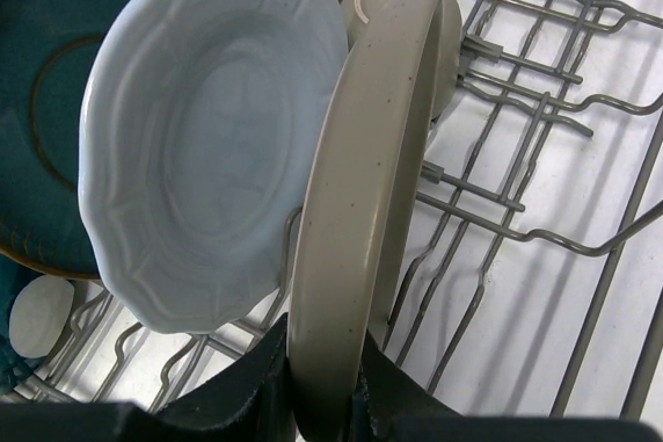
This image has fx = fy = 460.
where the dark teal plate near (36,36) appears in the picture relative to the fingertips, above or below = above
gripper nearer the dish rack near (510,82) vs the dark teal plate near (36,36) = the dark teal plate
